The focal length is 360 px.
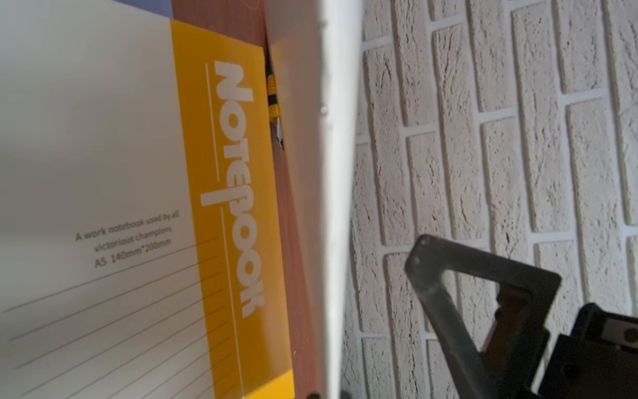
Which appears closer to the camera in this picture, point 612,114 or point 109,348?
point 109,348

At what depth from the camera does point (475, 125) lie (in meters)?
0.435

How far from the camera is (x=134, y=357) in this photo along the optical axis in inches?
5.82

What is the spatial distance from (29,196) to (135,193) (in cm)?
3.7

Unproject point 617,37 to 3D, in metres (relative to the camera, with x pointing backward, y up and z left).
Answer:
(-0.380, 0.166, -0.327)

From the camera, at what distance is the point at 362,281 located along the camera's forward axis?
49.8 cm

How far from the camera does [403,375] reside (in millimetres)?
485

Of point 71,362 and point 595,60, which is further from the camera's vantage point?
point 595,60

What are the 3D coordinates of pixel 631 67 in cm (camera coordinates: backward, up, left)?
(-37.6, 13.4, -34.0)

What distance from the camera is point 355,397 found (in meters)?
0.514

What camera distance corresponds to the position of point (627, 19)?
377mm

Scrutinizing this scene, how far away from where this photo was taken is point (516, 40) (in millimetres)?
416

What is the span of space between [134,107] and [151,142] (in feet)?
0.049

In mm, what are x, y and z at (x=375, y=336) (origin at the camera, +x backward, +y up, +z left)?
(-495, -180, -79)

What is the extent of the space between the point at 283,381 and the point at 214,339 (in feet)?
0.243

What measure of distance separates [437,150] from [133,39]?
37.9 centimetres

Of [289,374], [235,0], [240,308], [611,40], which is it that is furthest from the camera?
[611,40]

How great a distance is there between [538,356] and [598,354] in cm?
2.1

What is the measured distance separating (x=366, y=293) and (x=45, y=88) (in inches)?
17.08

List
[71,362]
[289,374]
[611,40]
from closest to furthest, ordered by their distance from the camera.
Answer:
1. [71,362]
2. [289,374]
3. [611,40]

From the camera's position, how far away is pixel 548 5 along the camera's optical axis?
40.3 centimetres

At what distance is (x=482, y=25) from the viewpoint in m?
0.430

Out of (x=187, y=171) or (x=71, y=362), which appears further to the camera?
(x=187, y=171)
